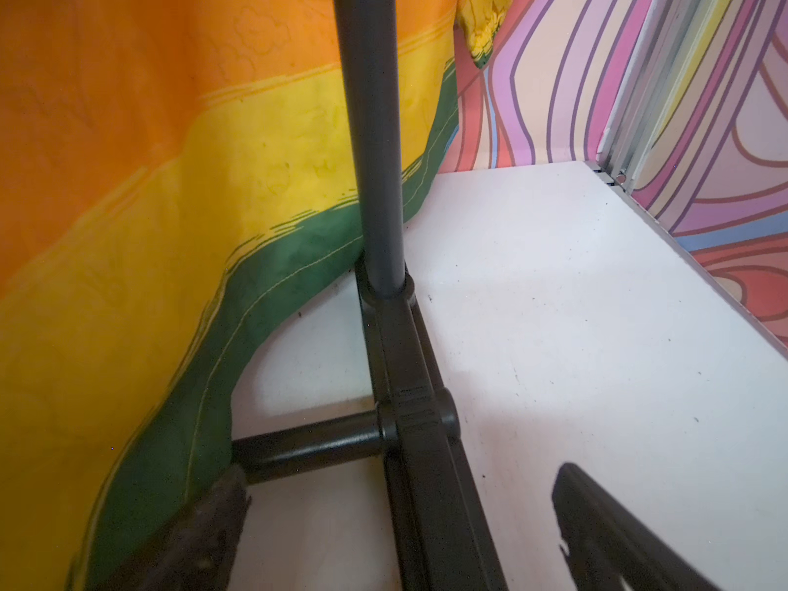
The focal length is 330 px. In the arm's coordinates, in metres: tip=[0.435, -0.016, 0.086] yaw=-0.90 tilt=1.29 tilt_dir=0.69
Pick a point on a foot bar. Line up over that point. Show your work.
Foot bar: at (401, 512)
Where the gripper would land: (404, 532)
Error right in the image ≈ -0.001 m
Error up in the image ≈ 0.007 m
Image right, in the arm's axes = (cos(yaw), sin(yaw)) = (cos(-0.90), sin(-0.90)) = (0.622, -0.783)
Image up, in the arm's axes = (-sin(yaw), cos(yaw)) = (0.783, 0.622)
Move = error right × image right + error up × image up = -0.001 × (0.622, -0.783) + 0.007 × (0.783, 0.622) = (0.005, 0.005) m
Target = tip + move = (0.435, -0.016) + (0.005, 0.005) = (0.440, -0.011) m
Length of the move = √(0.005² + 0.005²) = 0.007 m
Lined up already (within 0.02 m)? 0.007 < 0.02, so yes
